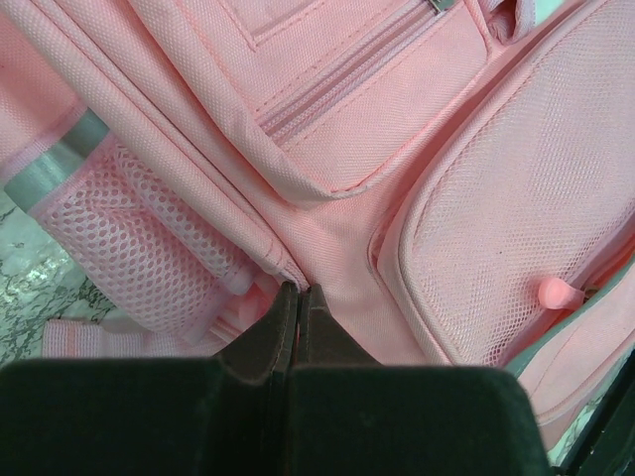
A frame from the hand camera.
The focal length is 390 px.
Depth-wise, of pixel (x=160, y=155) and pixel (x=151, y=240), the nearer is pixel (x=160, y=155).
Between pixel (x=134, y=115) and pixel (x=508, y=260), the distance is 146 millimeters.
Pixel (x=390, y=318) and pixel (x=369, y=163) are 60 millimeters apart.
